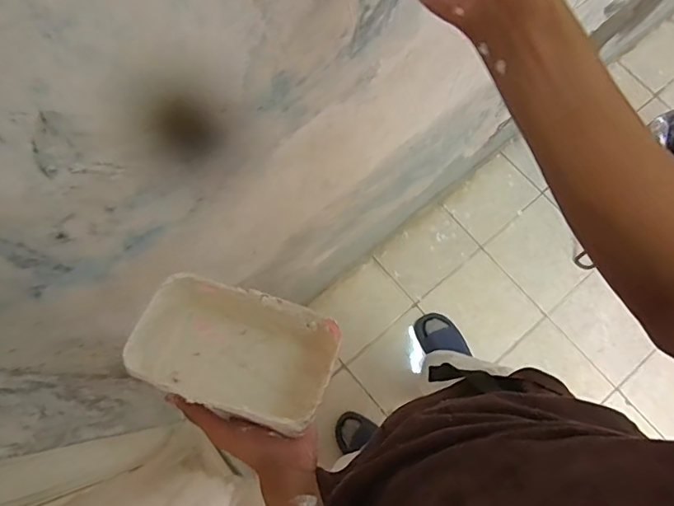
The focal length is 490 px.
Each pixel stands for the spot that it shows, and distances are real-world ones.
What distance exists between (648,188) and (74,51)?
0.40 meters

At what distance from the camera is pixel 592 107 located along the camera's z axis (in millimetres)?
322

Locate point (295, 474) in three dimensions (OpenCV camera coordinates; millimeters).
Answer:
(-39, 205, 456)

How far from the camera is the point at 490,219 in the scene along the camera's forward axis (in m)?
1.67

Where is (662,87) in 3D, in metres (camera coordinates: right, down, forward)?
(1.217, -0.617, 1.837)

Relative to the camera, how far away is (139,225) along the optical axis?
1.857ft

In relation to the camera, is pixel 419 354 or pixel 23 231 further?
pixel 419 354

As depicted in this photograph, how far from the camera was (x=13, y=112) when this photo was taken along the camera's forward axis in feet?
1.12

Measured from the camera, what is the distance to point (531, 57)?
1.041 ft

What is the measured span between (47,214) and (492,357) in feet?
4.44

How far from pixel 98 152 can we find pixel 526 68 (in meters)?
0.35

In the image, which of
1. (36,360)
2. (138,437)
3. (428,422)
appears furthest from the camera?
(138,437)

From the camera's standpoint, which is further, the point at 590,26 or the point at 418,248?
the point at 418,248

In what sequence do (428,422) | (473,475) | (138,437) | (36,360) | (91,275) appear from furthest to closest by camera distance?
(138,437)
(36,360)
(91,275)
(428,422)
(473,475)

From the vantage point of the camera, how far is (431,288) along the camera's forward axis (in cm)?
160.4

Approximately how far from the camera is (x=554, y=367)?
1.57 m

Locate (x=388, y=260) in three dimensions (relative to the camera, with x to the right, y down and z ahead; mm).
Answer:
(170, 23, 1623)

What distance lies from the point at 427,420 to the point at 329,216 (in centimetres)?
59.1

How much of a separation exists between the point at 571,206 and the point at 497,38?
0.446 feet

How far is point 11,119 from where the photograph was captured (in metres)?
0.34

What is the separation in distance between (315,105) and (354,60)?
0.07 meters

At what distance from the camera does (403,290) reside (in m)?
1.60

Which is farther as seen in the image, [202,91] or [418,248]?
[418,248]
